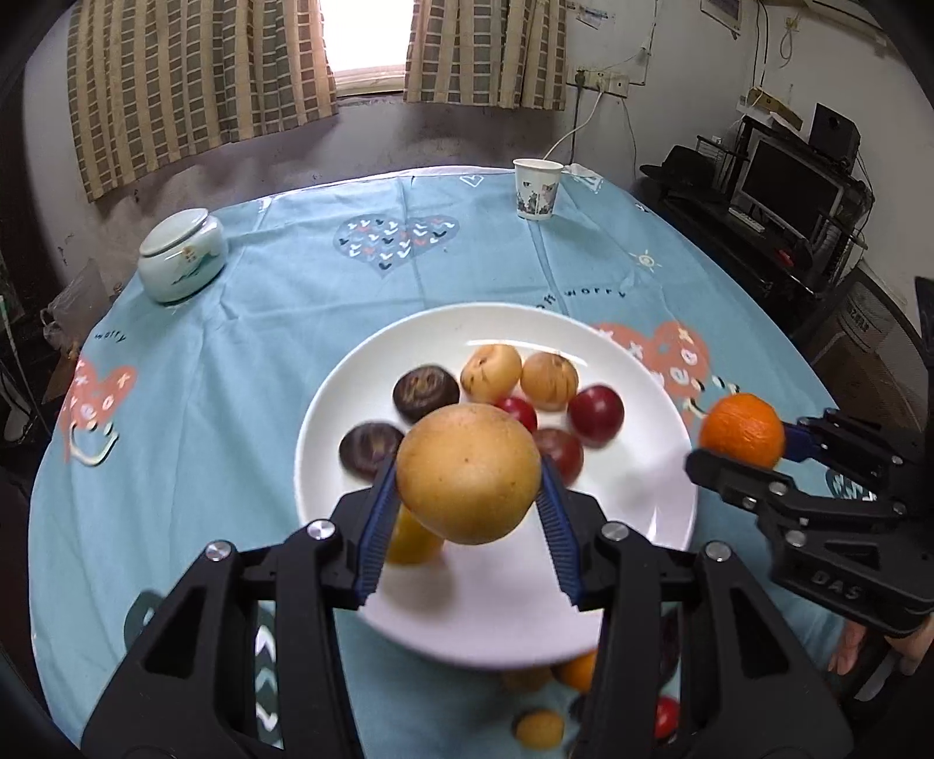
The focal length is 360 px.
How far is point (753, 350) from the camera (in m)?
0.31
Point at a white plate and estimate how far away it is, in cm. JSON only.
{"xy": [491, 604], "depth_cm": 16.7}
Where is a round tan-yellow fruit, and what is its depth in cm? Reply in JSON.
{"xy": [468, 467], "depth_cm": 9.7}
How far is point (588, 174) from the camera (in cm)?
61.4
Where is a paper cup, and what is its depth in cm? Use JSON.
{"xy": [536, 177], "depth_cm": 43.2}
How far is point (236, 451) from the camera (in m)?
0.22
